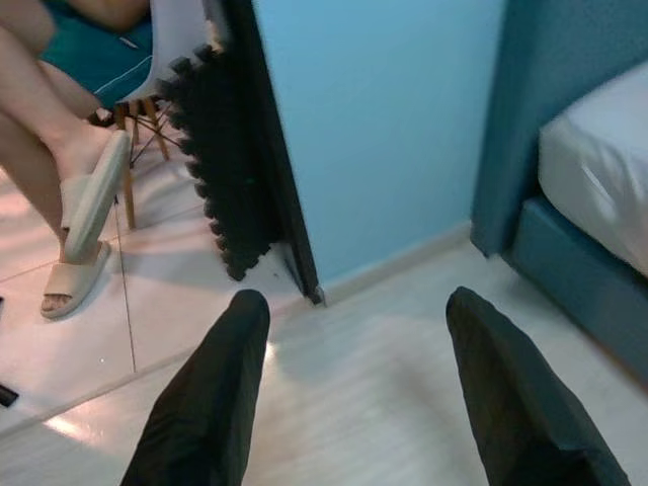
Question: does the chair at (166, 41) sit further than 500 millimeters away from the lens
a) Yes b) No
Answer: a

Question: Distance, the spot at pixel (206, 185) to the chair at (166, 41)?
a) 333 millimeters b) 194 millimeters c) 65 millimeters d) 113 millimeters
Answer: a

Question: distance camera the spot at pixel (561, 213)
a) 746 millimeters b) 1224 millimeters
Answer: a

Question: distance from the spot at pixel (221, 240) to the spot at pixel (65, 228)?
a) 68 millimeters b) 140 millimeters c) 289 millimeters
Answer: c

